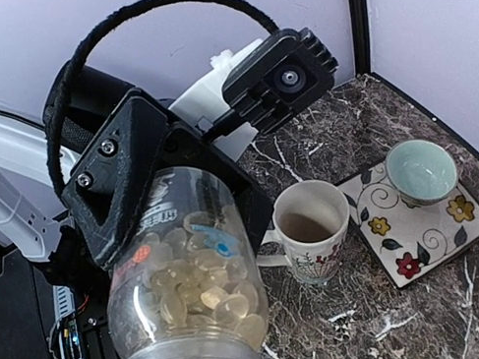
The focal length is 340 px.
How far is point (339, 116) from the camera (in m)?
0.630
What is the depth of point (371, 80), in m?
0.662
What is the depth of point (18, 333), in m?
0.587
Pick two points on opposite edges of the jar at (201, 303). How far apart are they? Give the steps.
Physical size ≈ 4.7 cm
Edges: (109, 308), (267, 300)
Size in pixels = sqrt((267 - 109)^2 + (308 - 300)^2) = 158 px
